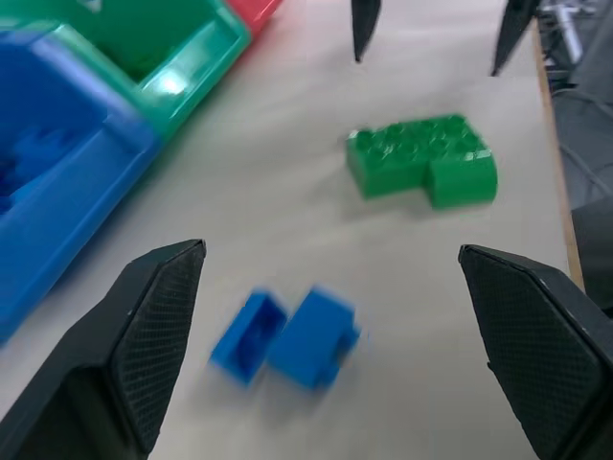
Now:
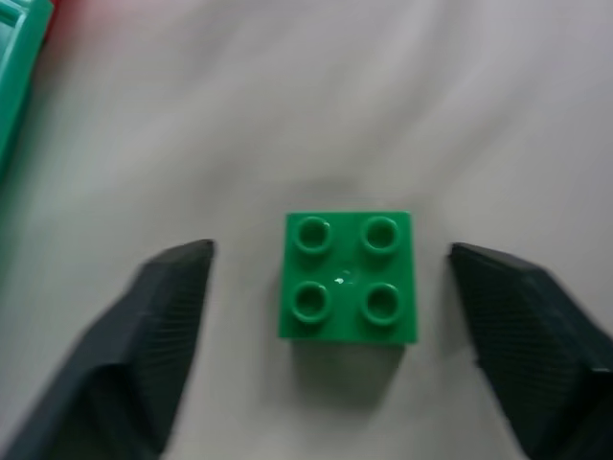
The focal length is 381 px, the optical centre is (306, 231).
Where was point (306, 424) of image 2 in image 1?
[348, 214]
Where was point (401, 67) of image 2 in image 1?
[441, 94]
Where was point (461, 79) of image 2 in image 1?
[470, 104]
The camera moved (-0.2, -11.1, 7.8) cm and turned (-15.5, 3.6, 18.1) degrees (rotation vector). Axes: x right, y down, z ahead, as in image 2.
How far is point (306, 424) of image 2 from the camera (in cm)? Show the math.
In image 1: (348, 214)
Lens distortion: small
With the camera's turn undone = (348, 214) rotated by (15.5, -3.6, -18.1) degrees = (301, 100)
Shift in y = 100 - 424 = -324 px
Pixels from centre = 100 - 231 = -131 px
Depth = (focal length * move down - pixels from centre * move ahead) / shift = (381 * (-11.1) - (-131) * 7.8) / (-324) = (-4229.1 - (-1021.8)) / (-324) = -3207.3 / (-324) = 9.9 cm
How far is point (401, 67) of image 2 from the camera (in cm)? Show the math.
In image 1: (441, 94)
Lens distortion: small
With the camera's turn undone = (441, 94) rotated by (15.5, -3.6, -18.1) degrees = (361, -72)
Shift in y = -72 - 67 = -139 px
Pixels from centre = -72 - 231 = -303 px
Depth = (focal length * move down - pixels from centre * move ahead) / shift = (381 * (-11.1) - (-303) * 7.8) / (-139) = (-4229.1 - (-2363.4)) / (-139) = -1865.7 / (-139) = 13.4 cm
